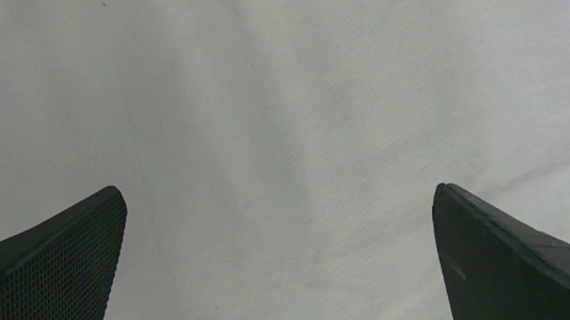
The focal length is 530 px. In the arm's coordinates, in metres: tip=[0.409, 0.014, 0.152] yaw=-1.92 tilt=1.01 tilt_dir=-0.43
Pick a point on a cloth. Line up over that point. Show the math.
Cloth: at (271, 30)
Going straight down, the gripper lands at: (249, 199)
Error right in the image ≈ 0.011 m
Error up in the image ≈ 0.089 m
Image right, in the arm's axes = (cos(yaw), sin(yaw)) = (cos(-1.92), sin(-1.92)) = (-0.342, -0.940)
Image up, in the arm's axes = (-sin(yaw), cos(yaw)) = (0.940, -0.342)
Move = error right × image right + error up × image up = 0.011 × (-0.342, -0.940) + 0.089 × (0.940, -0.342) = (0.080, -0.041) m
New position = tip + move = (0.409, 0.014) + (0.080, -0.041) = (0.489, -0.027) m
Length of the move = √(0.080² + (-0.041)²) = 0.090 m
Lined up before moving (within 0.02 m)? 0.090 ≥ 0.02, so no
